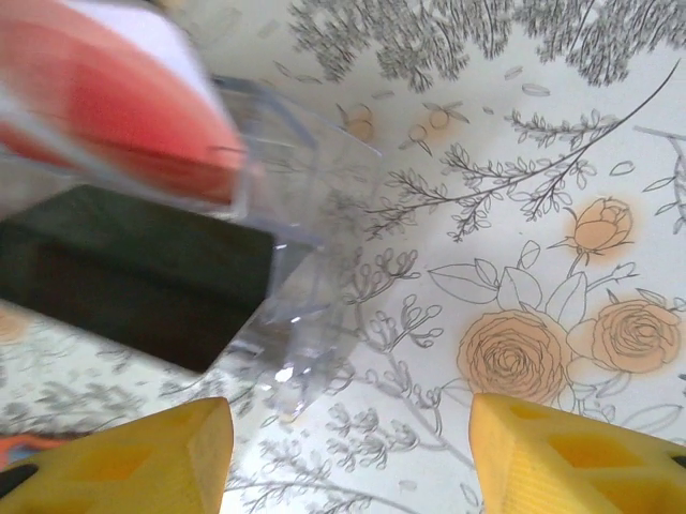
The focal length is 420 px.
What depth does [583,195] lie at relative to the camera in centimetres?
14.3

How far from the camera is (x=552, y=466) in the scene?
0.061 meters

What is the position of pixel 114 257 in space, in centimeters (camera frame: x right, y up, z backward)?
(-5.9, 0.0, -10.6)

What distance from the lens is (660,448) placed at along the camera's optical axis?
0.214 ft

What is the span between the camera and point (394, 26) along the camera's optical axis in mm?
153

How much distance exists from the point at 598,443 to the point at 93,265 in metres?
0.115

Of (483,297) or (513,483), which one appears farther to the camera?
(483,297)

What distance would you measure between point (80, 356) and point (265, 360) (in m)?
0.105

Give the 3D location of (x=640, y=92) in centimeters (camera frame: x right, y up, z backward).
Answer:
(9.6, 5.4, -13.5)

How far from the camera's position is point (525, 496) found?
0.067 m

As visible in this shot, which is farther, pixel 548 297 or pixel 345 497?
pixel 345 497

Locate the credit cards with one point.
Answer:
(118,107)

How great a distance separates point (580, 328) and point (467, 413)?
5.3 centimetres

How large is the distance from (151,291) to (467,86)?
0.124 m

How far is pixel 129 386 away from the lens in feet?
0.679

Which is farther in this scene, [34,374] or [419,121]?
[34,374]

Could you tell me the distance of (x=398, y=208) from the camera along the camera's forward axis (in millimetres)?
161

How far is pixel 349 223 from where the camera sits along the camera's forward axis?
16.6cm
